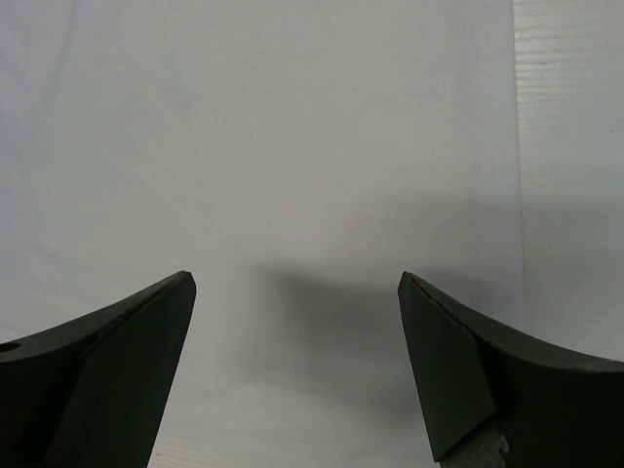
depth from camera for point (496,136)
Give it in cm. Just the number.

16

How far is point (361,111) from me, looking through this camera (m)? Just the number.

0.18

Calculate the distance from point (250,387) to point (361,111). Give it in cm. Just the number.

17

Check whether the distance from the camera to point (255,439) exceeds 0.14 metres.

yes

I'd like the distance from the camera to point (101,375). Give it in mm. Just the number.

84

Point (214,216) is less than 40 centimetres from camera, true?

yes

